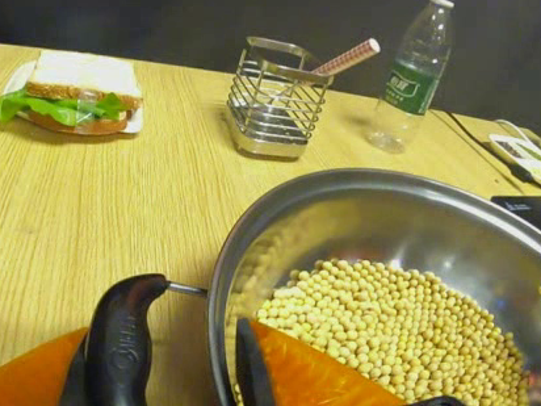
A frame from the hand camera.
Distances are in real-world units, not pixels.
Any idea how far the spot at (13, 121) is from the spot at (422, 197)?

About 34.5 cm.

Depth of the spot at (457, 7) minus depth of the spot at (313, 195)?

About 47.7 cm.

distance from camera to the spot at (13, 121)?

About 31.7 cm.

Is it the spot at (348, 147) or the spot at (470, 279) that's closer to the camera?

The spot at (470, 279).

